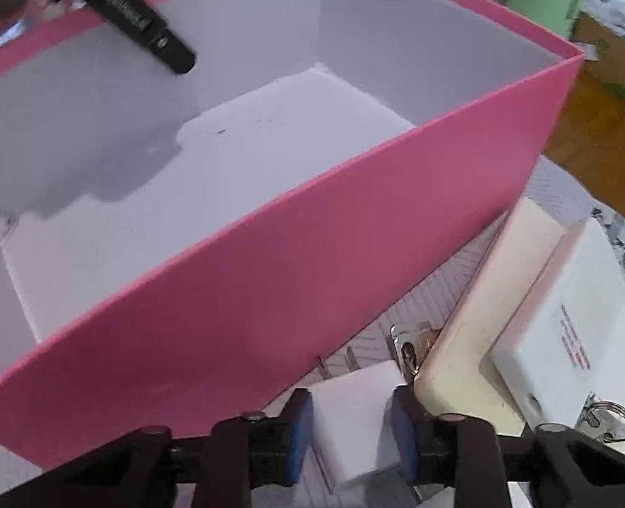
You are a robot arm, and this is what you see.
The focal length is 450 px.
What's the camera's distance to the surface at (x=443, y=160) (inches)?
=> 5.9
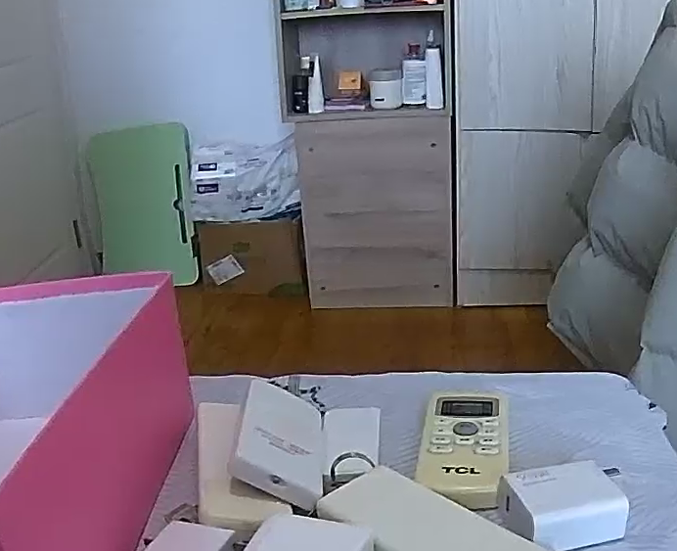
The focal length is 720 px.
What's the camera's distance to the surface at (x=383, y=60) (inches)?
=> 84.6
